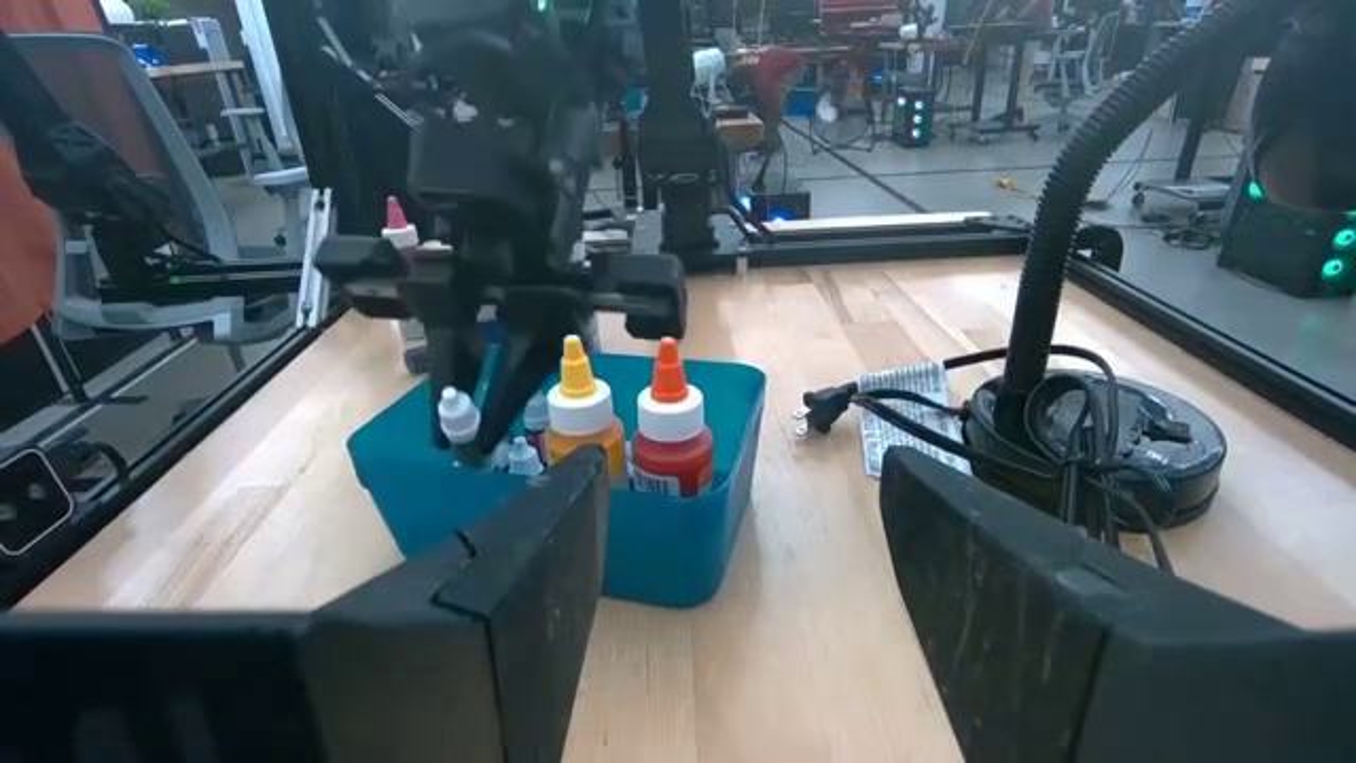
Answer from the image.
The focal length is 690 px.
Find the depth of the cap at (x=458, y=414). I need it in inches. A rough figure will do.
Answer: 12 in
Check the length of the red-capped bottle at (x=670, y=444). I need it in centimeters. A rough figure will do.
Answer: 6 cm
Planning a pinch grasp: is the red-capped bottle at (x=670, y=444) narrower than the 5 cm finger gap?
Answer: yes
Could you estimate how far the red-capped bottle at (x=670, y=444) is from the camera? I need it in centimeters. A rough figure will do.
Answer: 27 cm
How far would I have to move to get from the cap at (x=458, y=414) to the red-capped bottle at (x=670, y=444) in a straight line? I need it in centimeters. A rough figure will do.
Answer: 10 cm
